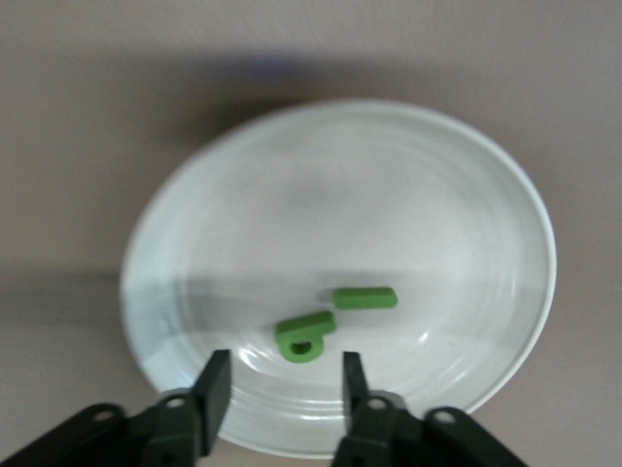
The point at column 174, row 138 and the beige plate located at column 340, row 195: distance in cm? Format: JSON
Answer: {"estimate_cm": 7.6}
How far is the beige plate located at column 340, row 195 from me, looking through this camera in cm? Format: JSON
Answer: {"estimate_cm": 17.1}
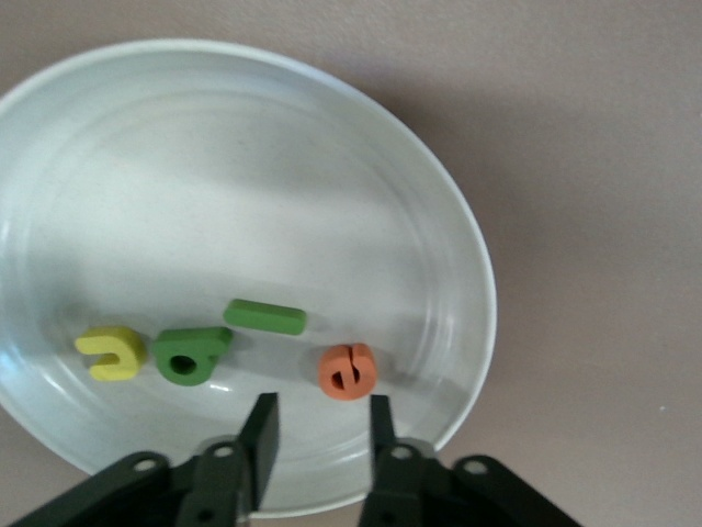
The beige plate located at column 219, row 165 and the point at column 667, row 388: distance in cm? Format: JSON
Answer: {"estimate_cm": 21.6}
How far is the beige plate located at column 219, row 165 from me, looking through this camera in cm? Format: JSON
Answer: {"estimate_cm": 15.1}
